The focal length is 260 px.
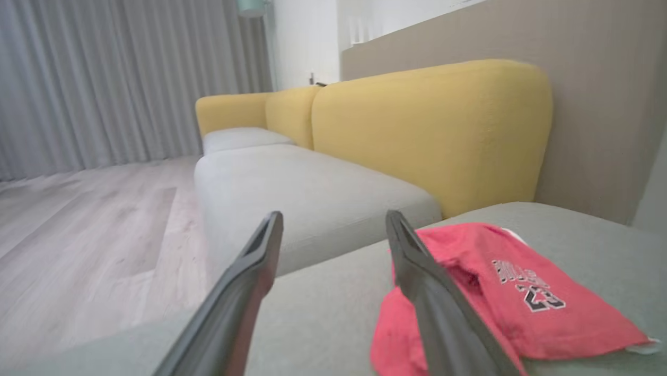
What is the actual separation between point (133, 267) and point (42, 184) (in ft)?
7.299

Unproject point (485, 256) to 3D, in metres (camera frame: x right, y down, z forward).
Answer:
(0.150, 0.068, 0.250)

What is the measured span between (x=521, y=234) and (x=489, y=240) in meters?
0.175

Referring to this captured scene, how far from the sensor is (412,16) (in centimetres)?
148.9

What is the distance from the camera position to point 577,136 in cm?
68.8

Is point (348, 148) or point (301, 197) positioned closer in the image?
point (301, 197)

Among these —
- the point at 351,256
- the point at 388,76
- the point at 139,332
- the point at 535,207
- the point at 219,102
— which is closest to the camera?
the point at 139,332

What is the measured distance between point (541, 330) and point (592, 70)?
30.53 inches

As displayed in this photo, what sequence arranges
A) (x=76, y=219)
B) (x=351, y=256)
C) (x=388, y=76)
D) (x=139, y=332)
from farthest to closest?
(x=76, y=219) → (x=388, y=76) → (x=351, y=256) → (x=139, y=332)

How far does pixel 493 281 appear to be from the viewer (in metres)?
0.216

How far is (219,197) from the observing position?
2.418 ft

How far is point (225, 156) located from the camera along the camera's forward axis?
118.3 cm

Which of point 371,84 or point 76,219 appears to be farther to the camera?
point 76,219

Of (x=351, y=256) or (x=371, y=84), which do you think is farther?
(x=371, y=84)

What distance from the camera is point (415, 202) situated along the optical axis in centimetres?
68.2

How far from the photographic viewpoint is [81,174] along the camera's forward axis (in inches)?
98.82

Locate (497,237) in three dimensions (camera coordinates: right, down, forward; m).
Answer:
(0.200, 0.061, 0.310)

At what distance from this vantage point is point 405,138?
85.0 centimetres

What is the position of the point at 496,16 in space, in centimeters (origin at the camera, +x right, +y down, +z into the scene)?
(52.7, -55.6, 83.2)

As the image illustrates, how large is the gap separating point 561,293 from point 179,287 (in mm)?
1021

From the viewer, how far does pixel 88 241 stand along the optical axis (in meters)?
1.195

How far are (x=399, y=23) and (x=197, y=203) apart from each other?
166.7 cm

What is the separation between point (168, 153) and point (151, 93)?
68.1 cm
